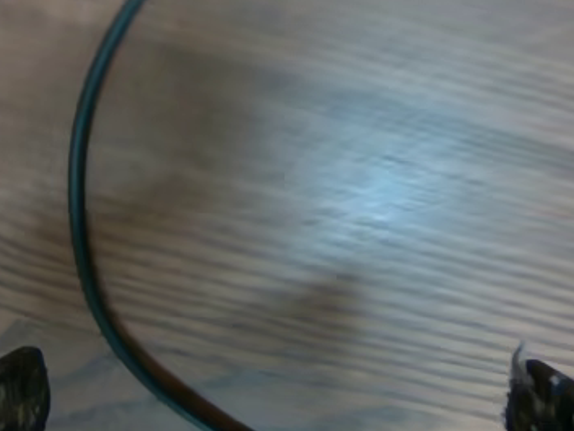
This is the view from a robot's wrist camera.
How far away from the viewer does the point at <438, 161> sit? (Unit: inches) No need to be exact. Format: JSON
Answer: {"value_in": 7}
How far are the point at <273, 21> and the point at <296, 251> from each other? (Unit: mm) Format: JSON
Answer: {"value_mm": 75}
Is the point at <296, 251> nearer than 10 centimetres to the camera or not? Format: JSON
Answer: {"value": false}
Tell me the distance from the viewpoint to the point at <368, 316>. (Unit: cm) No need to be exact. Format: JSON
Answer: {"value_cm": 18}
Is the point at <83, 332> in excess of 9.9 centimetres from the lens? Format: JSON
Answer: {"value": true}
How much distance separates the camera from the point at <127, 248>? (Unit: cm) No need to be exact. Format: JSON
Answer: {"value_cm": 17}
